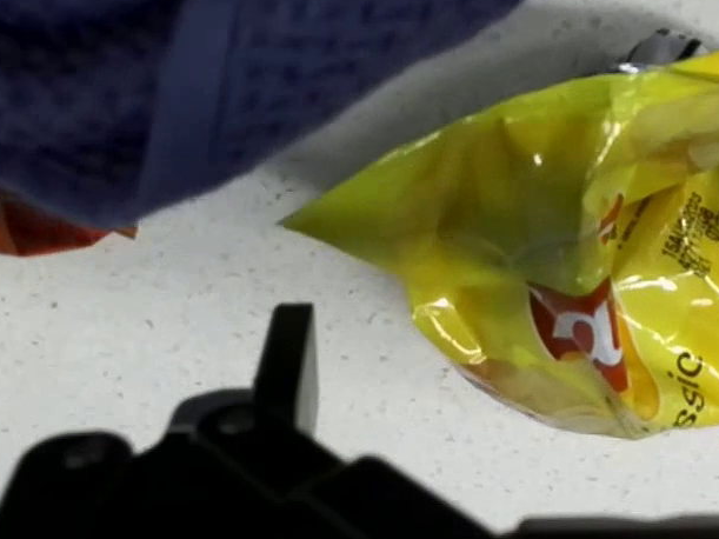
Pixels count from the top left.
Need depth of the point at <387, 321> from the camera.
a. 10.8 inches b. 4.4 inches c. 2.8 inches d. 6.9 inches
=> a
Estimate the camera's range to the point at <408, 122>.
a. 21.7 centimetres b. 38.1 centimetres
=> a
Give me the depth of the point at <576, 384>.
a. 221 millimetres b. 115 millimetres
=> a
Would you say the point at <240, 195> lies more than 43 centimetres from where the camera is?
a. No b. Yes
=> a
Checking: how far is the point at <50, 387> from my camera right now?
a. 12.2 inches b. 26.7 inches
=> a
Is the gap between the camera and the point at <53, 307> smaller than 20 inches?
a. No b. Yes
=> b
